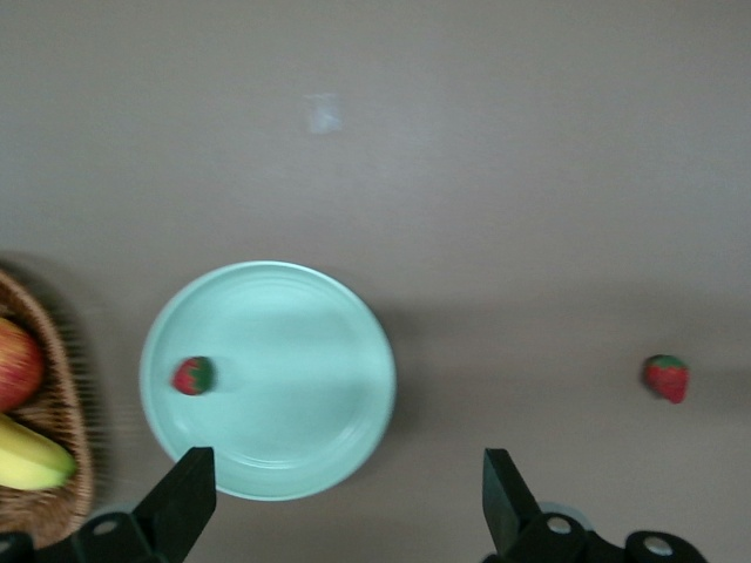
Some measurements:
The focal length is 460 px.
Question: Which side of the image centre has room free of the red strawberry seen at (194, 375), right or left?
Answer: right

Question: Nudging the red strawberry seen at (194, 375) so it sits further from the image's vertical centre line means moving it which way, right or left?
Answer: left

